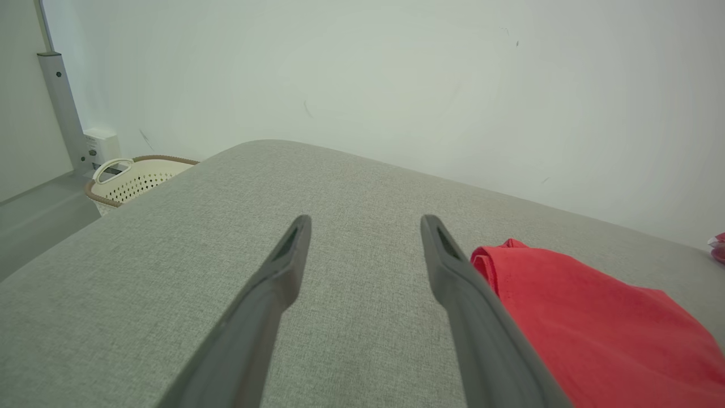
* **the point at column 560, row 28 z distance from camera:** 47.5 cm
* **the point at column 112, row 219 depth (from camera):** 25.8 cm
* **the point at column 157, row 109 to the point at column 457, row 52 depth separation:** 15.9 cm
